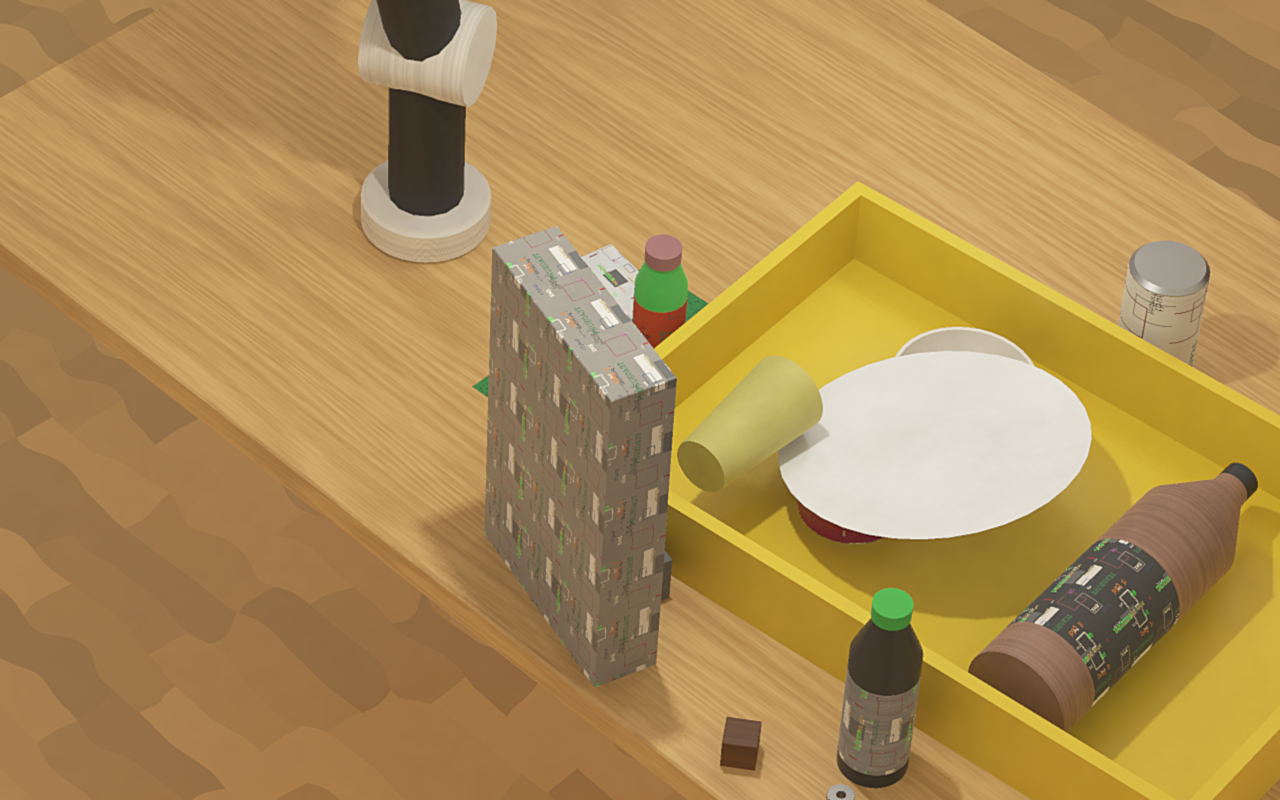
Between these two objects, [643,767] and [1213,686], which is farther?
[643,767]

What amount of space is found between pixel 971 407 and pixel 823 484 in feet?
0.501

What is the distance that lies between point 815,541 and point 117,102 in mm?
782

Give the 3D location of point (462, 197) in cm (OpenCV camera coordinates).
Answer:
(-15.0, -17.1, 348.5)

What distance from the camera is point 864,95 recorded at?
12.005ft

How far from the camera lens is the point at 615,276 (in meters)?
3.430

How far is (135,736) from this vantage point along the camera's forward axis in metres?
3.914

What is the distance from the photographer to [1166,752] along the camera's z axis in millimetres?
3121

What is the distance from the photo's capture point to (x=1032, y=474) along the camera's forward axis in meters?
3.214

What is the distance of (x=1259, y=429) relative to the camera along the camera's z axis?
129.50 inches

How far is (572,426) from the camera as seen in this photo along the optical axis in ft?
9.880

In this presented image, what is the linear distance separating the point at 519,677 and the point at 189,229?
0.697m

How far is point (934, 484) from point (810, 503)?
10.0 centimetres

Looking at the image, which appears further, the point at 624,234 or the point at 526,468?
the point at 624,234

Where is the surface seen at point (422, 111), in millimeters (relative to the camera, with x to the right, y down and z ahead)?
(-178, -237, 3386)

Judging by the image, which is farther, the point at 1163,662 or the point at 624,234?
the point at 624,234

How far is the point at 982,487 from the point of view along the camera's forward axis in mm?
3217
